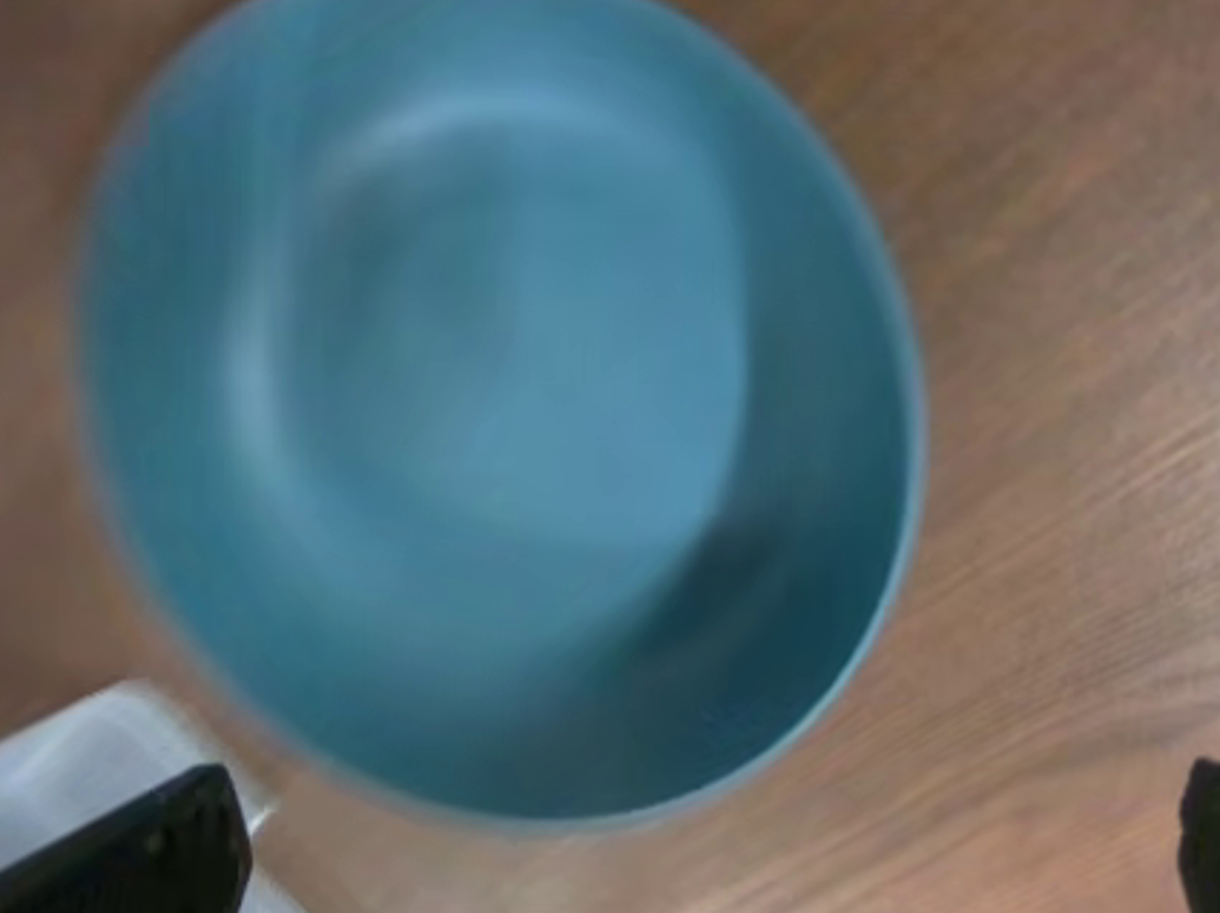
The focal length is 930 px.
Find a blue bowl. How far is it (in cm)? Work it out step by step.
Position in the image: (500, 351)
Opposite edges: (87, 393), (920, 393)
Size in pixels = 920 - 87 = 833 px
Real size ≈ 20.6 cm
Depth = focal length × real size / size in pixels = 930 × 20.6 / 833 = 23.0 cm
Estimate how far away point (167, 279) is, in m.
0.23
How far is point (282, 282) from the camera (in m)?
0.25
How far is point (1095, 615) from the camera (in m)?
0.24
